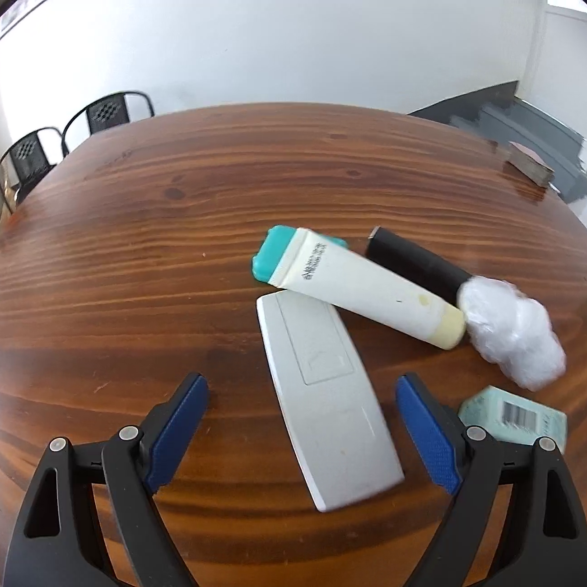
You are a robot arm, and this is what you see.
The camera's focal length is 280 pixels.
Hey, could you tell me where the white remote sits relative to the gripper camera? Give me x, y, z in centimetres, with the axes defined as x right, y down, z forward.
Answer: (1.6, 5.1, 10.3)
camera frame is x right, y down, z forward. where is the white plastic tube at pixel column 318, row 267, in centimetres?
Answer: (0.9, -1.6, 12.8)
